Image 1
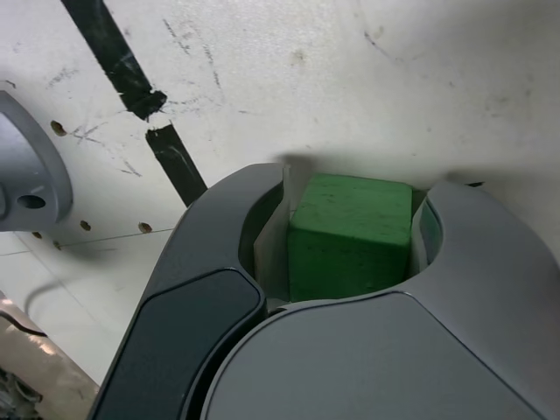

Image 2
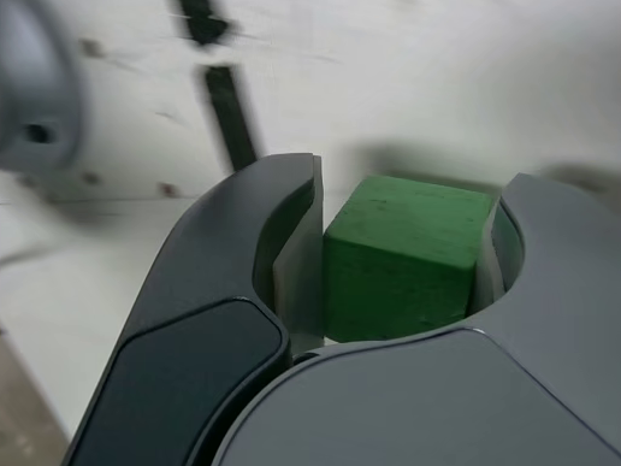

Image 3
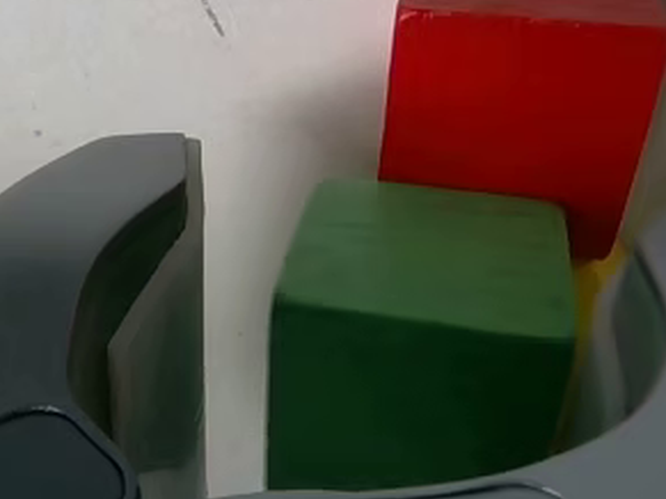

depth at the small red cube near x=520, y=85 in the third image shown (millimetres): 139
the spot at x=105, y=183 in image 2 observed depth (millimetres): 235
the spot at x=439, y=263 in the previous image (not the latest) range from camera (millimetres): 109
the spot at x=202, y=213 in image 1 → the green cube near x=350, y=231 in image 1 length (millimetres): 46
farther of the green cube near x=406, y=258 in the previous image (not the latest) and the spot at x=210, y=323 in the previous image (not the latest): green cube near x=406, y=258 in the previous image (not the latest)
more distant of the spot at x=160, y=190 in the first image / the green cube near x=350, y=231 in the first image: spot at x=160, y=190 in the first image
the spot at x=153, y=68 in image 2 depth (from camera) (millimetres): 188
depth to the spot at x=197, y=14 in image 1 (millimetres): 121
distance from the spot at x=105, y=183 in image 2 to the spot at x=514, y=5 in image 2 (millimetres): 196
